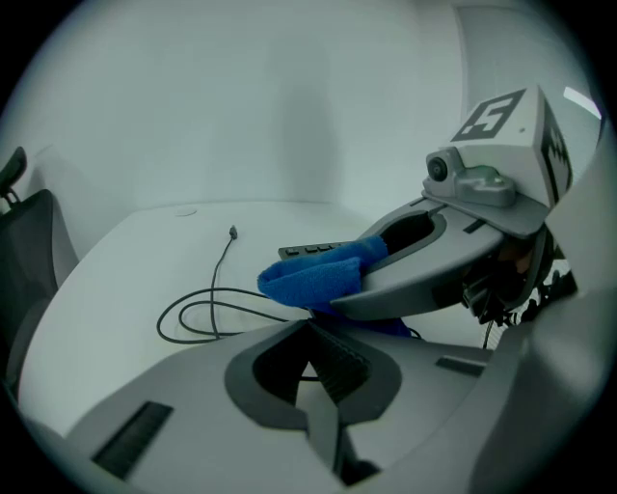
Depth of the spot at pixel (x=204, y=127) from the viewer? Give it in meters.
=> Roughly 0.281 meters from the viewpoint.
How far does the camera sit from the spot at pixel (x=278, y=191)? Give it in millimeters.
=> 486 millimeters from the camera.
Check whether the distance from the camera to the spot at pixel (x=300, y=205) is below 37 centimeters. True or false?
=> False
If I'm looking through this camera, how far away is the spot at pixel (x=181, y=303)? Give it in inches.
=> The depth is 4.6 inches.
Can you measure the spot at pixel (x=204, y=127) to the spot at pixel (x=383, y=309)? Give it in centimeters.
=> It's about 53.2 centimeters.
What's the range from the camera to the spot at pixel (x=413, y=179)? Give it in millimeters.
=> The spot at pixel (x=413, y=179) sits about 697 millimeters away.
